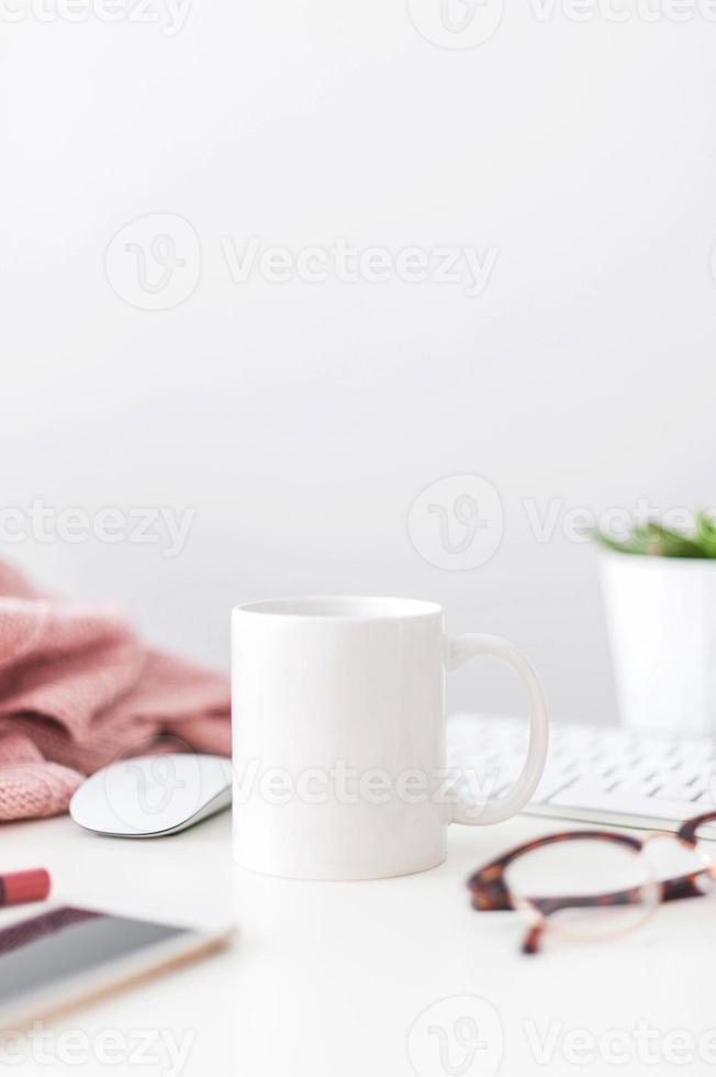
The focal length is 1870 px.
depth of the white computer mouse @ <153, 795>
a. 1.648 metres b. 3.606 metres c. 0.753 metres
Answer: c. 0.753 metres
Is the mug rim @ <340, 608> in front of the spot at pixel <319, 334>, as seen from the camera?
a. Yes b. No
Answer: a. Yes
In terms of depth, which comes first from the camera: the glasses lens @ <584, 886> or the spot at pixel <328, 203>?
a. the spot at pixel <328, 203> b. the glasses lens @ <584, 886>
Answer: b. the glasses lens @ <584, 886>
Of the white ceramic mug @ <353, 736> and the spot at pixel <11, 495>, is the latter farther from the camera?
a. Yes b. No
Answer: a. Yes
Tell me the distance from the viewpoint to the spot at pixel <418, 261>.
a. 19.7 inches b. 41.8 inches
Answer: b. 41.8 inches
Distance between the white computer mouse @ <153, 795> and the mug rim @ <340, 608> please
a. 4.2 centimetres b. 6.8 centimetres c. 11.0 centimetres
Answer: c. 11.0 centimetres
